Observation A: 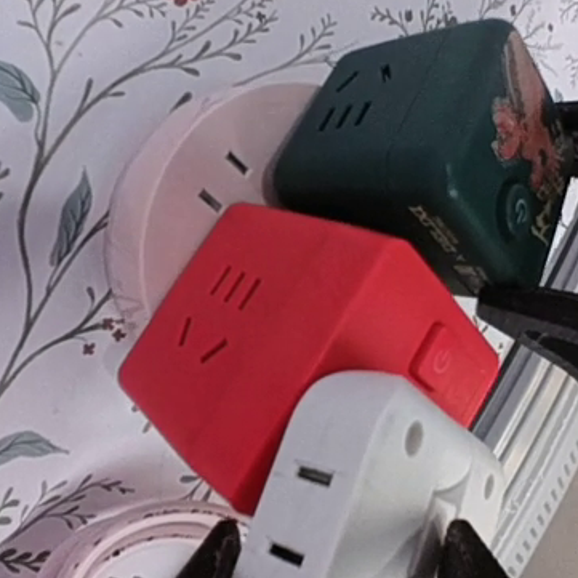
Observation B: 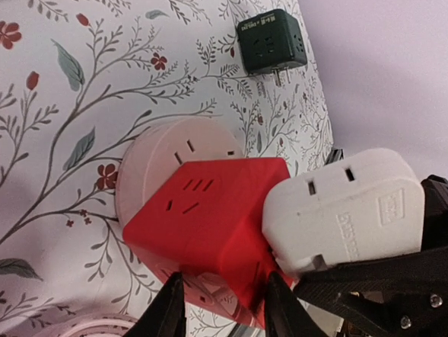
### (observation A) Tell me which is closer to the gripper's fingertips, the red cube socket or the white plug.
the white plug

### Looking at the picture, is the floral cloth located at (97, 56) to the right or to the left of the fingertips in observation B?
left

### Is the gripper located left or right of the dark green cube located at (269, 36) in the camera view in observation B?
left

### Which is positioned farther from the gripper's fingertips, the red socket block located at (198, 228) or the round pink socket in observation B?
the round pink socket

